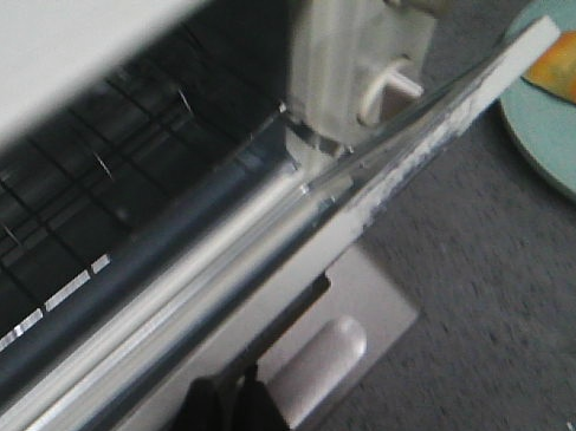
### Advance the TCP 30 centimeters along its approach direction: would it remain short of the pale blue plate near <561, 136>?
No

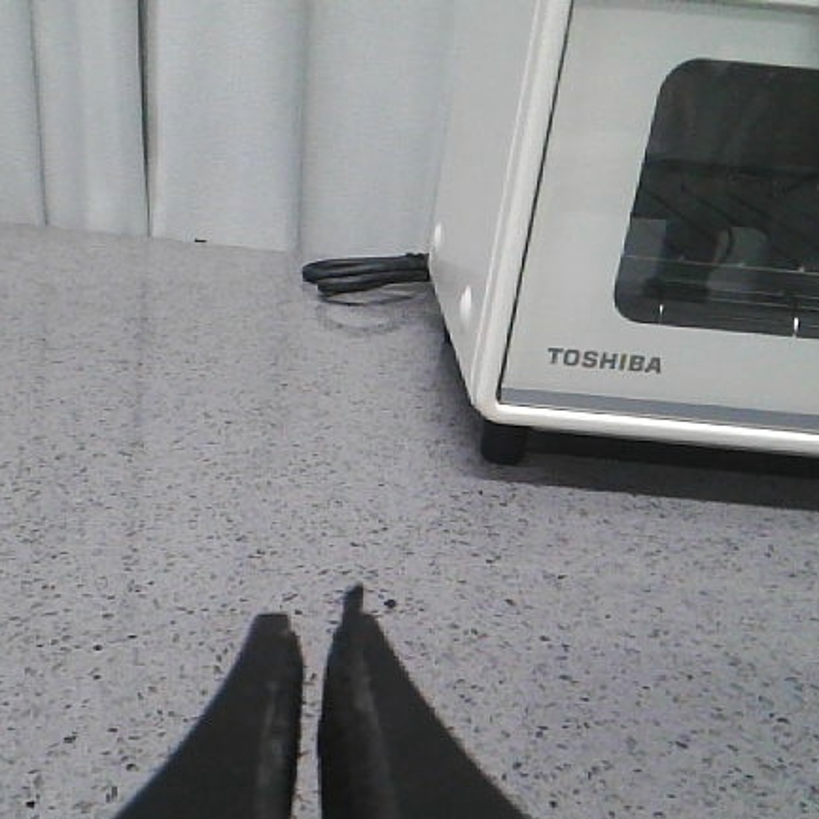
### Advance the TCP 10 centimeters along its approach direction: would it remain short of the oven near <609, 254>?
Yes

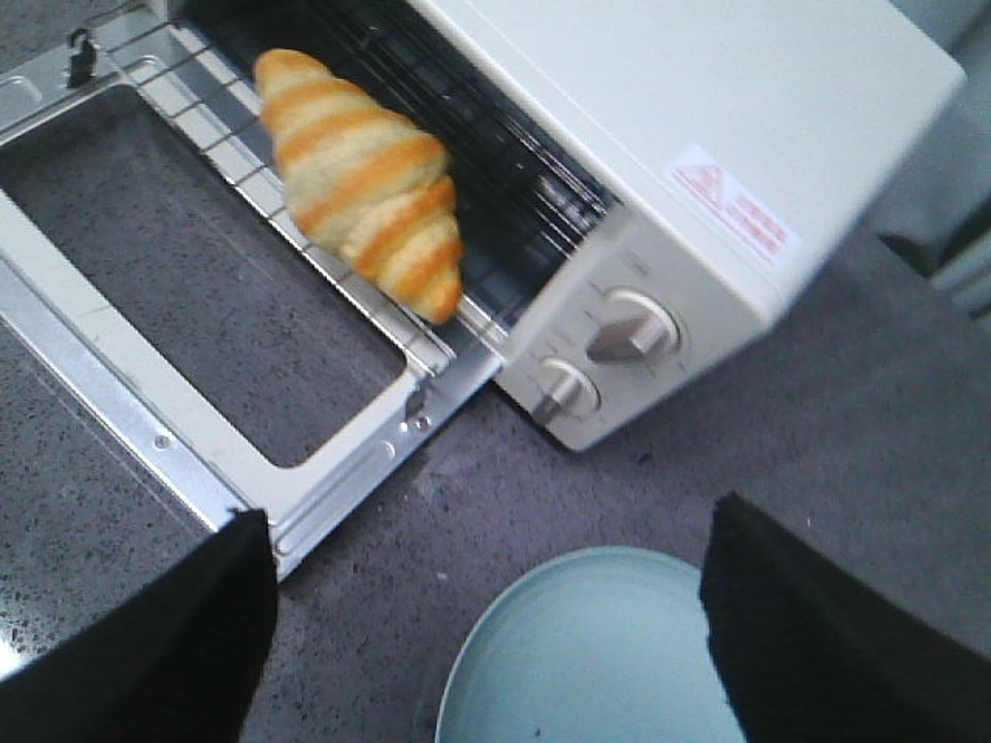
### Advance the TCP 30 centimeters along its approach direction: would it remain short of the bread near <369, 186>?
No

